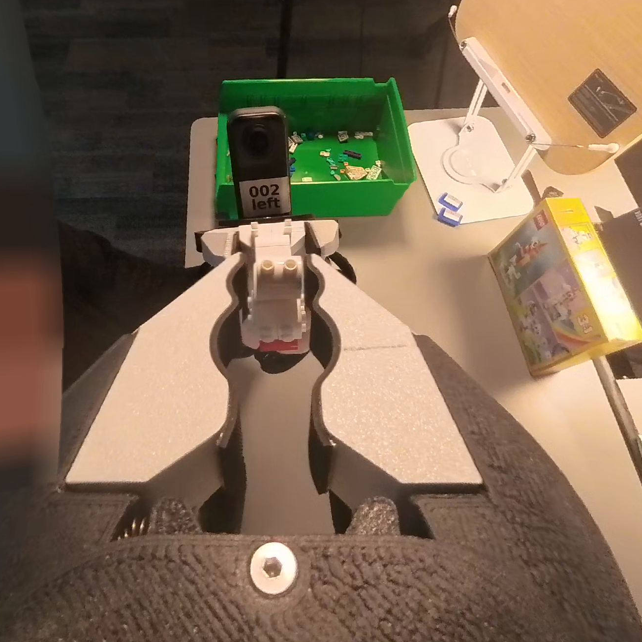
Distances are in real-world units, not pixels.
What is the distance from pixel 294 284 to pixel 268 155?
0.186 meters

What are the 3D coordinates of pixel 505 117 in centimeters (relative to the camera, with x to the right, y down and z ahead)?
(33.8, -38.9, 76.6)

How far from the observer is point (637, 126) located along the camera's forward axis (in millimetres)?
450

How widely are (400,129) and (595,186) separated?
0.371m

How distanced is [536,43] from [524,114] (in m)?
0.086

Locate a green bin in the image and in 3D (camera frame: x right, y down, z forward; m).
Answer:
[393,192], at (0.100, -0.194, 0.590)

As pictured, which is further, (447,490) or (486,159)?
(486,159)

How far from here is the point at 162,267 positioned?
487mm

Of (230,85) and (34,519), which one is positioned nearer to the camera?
(34,519)

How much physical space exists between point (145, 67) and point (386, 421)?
2271 millimetres

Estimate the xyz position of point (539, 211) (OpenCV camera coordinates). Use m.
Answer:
(0.272, -0.145, 0.533)

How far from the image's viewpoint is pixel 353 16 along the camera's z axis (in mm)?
2005

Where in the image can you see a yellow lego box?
(561, 282)

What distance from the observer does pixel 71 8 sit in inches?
72.85

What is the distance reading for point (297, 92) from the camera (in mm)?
629

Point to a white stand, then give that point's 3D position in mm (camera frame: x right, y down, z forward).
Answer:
[470, 154], at (255, -300, 716)

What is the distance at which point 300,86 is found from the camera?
61.9 centimetres

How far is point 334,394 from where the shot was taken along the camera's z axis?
0.082 m

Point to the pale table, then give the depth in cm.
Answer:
(441, 291), 62.2 cm

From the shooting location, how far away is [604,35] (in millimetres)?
455

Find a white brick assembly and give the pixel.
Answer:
(273, 302)
